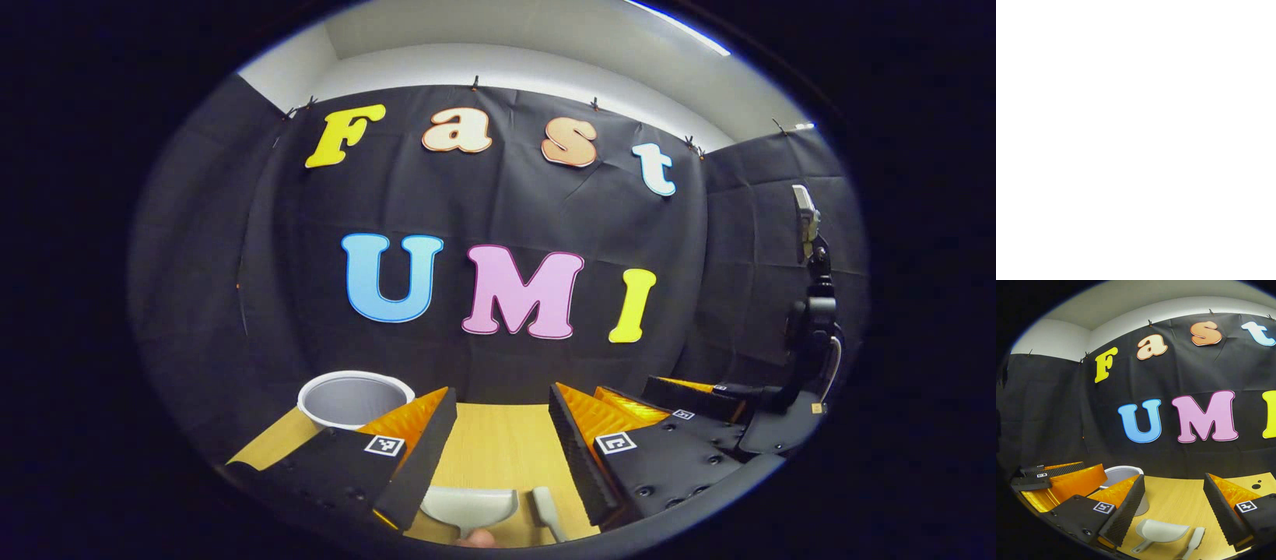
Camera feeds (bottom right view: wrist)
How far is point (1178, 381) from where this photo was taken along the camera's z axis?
58.3cm

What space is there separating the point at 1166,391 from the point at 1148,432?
29.1 centimetres

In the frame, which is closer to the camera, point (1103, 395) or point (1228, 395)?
point (1228, 395)

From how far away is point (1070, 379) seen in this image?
3.245 ft

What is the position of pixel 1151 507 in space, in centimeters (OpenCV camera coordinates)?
(3.6, 49.2, 47.7)

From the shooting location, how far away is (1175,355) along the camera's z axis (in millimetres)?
561

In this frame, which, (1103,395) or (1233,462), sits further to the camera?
(1103,395)

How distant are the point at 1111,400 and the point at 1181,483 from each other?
78.2 centimetres

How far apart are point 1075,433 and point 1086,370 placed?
64.6cm

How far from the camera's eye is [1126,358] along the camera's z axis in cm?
75.4

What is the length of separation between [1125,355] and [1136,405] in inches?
16.59

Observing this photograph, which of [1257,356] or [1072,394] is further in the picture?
[1072,394]

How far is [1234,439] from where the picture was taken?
1.511 ft

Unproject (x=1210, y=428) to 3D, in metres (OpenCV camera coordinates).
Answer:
(0.355, 0.044, 0.523)

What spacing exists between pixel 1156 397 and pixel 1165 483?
0.605m

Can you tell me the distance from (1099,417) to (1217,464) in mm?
914

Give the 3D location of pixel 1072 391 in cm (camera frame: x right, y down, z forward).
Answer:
(-60.6, -29.2, 101.7)

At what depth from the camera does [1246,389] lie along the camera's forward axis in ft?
1.290

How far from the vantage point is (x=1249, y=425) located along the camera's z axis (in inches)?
16.26

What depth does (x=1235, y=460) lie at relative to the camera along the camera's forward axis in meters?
0.468

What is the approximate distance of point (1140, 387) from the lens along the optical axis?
0.730 m
